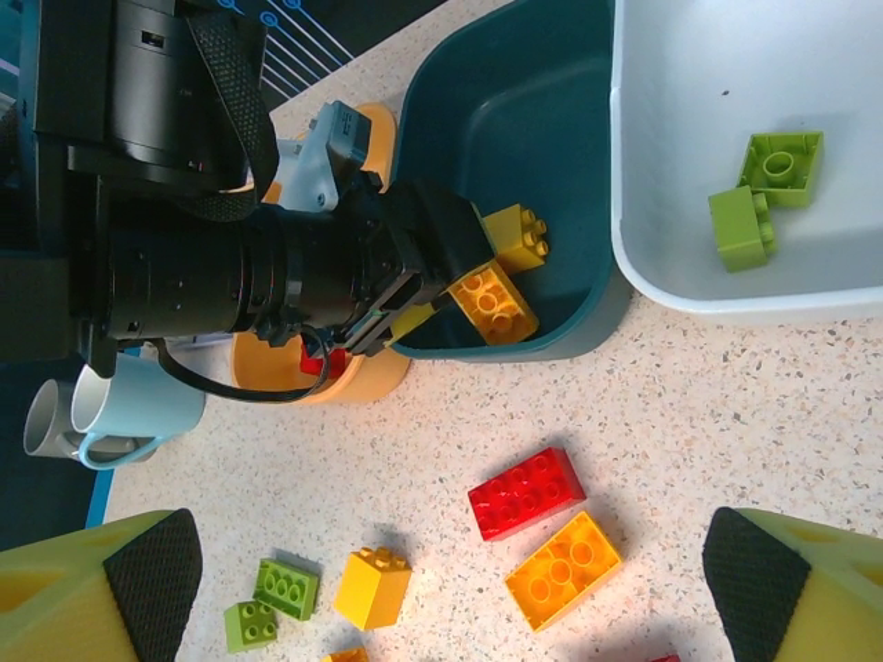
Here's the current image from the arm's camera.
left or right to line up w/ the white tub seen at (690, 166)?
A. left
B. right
B
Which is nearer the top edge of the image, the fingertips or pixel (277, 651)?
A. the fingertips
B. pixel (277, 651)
A
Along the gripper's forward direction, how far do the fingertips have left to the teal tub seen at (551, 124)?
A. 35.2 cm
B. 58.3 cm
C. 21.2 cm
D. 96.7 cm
A
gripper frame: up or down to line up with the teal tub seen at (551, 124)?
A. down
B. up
B
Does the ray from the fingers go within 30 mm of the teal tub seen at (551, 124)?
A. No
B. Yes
A
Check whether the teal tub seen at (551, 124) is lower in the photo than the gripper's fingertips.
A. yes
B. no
B
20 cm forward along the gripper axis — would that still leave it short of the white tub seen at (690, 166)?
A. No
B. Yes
B
